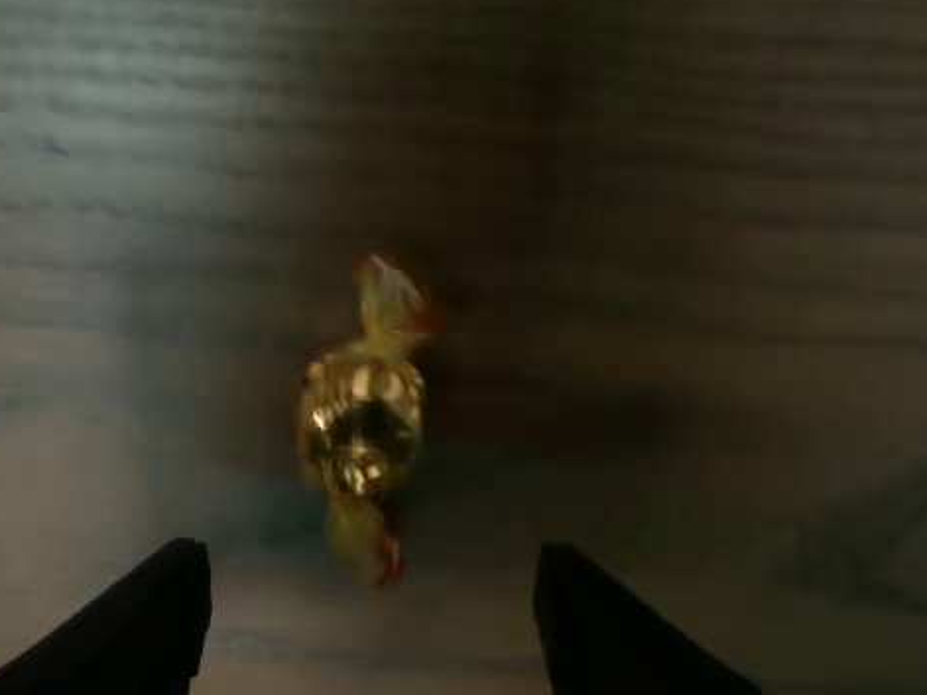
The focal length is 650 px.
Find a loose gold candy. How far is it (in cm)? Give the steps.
Pixel: (361, 432)
Endpoints: (295, 412), (421, 423)
Span in pixels = sqrt((421 - 295)**2 + (423 - 412)**2) = 126 px
True span ~ 1.9 cm
Depth = focal length * true span / span in pixels = 650 * 1.9 / 126 = 9.8 cm
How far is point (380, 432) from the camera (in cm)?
9.6
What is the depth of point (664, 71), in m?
0.094
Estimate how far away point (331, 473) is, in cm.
9.9
